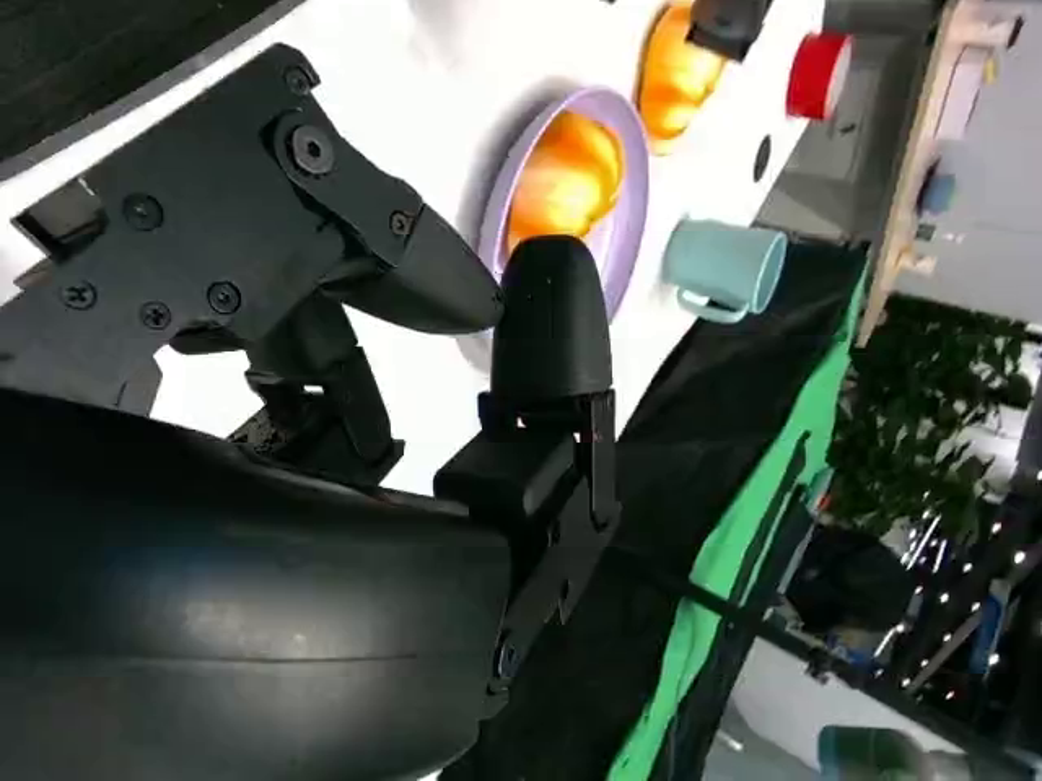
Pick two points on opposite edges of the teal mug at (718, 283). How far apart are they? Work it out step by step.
Actual size ~ 9.5 cm
Opposite edges: (711, 320), (730, 225)
Apparent size = sqrt((730 - 711)**2 + (320 - 225)**2) = 97 px
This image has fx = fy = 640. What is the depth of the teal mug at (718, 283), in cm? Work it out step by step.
Distance from the camera = focal length * actual size / apparent size = 640 * 9.5 / 97 = 62.7 cm
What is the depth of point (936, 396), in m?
3.404
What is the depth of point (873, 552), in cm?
296.0
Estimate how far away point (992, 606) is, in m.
4.697
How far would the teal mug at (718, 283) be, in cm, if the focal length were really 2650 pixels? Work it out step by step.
Distance from the camera = focal length * actual size / apparent size = 2650 * 9.5 / 97 = 259.5 cm
